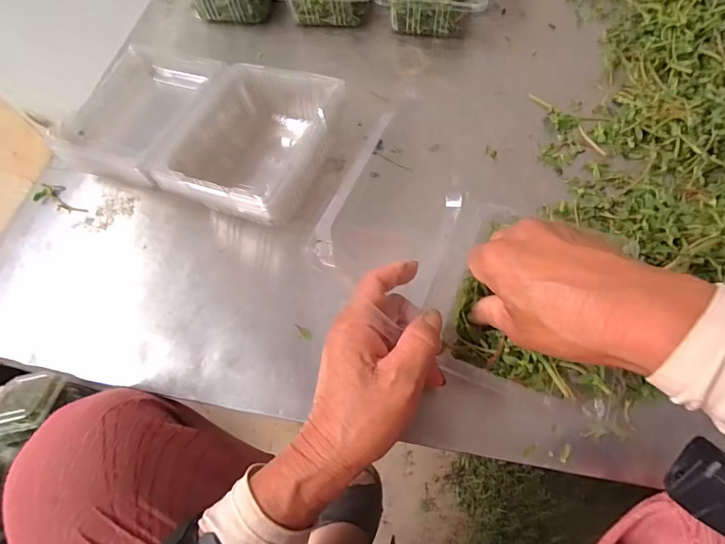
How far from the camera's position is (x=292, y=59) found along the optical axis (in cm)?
44.2

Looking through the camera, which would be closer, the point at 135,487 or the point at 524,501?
the point at 135,487

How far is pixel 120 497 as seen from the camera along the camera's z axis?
9.76 inches

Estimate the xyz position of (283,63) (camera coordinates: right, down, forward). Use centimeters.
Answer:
(-8.5, -22.8, 43.7)

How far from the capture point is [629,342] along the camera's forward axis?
18.1 centimetres

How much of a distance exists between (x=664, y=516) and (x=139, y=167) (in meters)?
0.42

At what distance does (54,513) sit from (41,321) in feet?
0.65

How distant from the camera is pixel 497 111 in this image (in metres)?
0.41

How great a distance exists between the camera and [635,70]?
0.41 m

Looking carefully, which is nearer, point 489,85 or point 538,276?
point 538,276

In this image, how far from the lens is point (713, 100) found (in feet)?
1.19

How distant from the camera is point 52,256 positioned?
0.36 meters

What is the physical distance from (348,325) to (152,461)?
0.509 ft

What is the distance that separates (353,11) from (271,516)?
0.47 meters

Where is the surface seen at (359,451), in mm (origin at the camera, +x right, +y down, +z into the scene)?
(-1, 95, 221)

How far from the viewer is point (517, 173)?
372 millimetres

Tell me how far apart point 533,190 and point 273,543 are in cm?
32.6

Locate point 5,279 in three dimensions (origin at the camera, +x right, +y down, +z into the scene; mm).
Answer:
(-304, 6, 352)

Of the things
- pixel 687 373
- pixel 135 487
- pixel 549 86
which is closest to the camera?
pixel 687 373

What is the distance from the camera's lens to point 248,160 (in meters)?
0.37

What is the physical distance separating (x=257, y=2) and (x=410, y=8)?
169 millimetres

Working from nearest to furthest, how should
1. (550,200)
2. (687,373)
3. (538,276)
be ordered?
(687,373) < (538,276) < (550,200)

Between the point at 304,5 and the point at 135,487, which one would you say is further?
the point at 304,5
